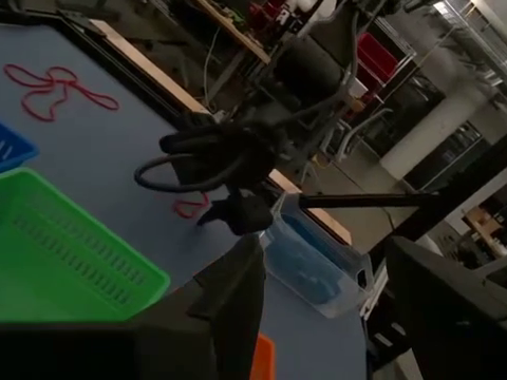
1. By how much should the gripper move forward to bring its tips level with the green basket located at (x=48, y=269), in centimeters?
15.0 cm
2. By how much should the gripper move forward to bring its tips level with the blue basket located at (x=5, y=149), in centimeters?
19.2 cm
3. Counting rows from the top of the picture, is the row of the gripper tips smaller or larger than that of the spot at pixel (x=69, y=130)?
larger
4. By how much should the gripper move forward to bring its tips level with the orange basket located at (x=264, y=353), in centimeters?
15.2 cm
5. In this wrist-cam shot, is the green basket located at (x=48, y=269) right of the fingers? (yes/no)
no
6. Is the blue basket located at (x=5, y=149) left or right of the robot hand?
left
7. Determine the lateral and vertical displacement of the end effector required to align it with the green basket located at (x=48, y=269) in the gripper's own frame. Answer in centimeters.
left: 22.1 cm; down: 10.4 cm
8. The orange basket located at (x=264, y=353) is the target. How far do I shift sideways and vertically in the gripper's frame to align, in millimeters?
left: 40 mm; down: 195 mm
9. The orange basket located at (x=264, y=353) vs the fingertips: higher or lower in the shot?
lower
